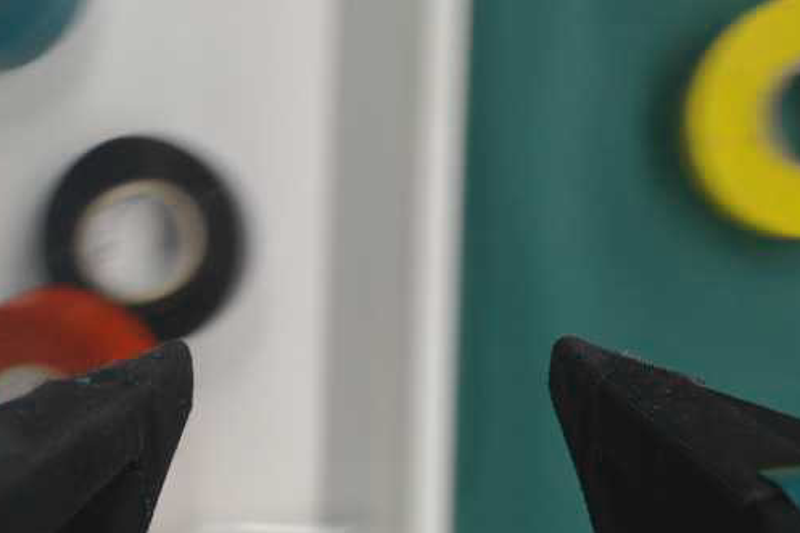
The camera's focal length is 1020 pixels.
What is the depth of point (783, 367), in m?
0.330
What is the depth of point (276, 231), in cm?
34.1
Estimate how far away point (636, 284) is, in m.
0.333
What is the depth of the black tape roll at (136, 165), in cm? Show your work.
Physical size ≈ 6.4 cm
Edge pixels: (58, 184), (235, 276)
Size in pixels = √((235 - 58)² + (276 - 184)²) = 199 px
Depth = focal length · physical size / size in pixels = 1020 · 6.4 / 199 = 32.8 cm
